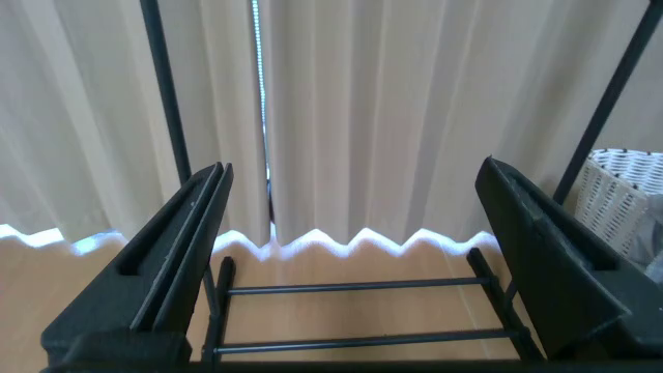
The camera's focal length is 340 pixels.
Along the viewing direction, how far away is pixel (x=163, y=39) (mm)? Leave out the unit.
473
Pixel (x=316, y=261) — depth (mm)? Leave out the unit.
1001
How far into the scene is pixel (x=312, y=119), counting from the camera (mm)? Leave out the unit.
836
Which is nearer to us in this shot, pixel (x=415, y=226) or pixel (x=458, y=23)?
pixel (x=458, y=23)
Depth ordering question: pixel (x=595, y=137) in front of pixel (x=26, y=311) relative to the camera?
yes
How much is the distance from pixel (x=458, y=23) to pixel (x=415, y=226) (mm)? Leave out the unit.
588
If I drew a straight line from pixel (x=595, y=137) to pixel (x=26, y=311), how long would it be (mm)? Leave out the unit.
1301
